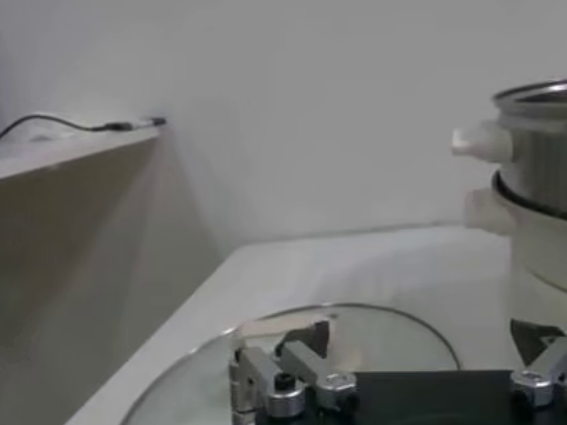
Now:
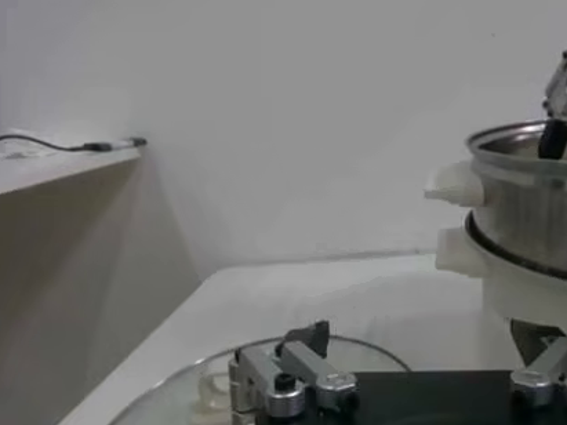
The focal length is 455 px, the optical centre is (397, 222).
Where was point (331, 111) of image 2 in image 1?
[348, 83]
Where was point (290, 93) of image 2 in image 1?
[305, 66]
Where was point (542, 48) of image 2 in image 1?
[562, 10]
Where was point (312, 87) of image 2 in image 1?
[327, 59]
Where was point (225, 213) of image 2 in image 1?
[245, 190]
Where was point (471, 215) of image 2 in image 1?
[498, 175]
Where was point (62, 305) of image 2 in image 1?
[91, 286]
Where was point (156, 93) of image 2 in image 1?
[173, 71]
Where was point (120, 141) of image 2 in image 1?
[140, 121]
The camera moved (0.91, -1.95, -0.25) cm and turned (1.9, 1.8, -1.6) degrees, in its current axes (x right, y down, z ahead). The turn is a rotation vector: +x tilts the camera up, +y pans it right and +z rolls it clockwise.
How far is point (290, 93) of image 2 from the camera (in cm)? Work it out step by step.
In image 1: (305, 66)
Lens distortion: small
With the camera's turn undone = (305, 66) rotated by (-1.9, -1.8, 1.6) degrees = (295, 79)
Parallax in y = 79 − 93 = -14 px
Pixels from centre = 79 − 222 = -143 px
Depth = (focal length × move down − pixels from centre × move ahead) / parallax = (455 × (-1.95) − (-143) × (-0.25)) / (-14) = (-887.25 − 35.75) / (-14) = -923 / (-14) = 65.9 cm
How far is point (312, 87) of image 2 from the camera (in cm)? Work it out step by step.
In image 1: (327, 59)
Lens distortion: small
With the camera's turn undone = (327, 59) rotated by (-1.9, -1.8, 1.6) degrees = (318, 73)
Parallax in y = 73 − 87 = -14 px
Pixels from centre = 73 − 222 = -149 px
Depth = (focal length × move down − pixels from centre × move ahead) / parallax = (455 × (-1.95) − (-149) × (-0.25)) / (-14) = (-887.25 − 37.25) / (-14) = -924.5 / (-14) = 66.0 cm
